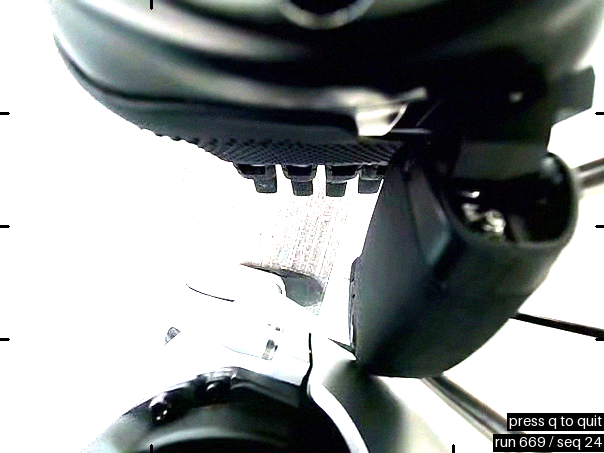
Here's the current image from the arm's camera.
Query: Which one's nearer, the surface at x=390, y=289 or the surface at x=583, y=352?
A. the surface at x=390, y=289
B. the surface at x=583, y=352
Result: A
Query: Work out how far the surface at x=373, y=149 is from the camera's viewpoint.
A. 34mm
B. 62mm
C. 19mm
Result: B
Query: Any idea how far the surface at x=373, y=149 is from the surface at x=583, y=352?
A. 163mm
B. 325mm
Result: A
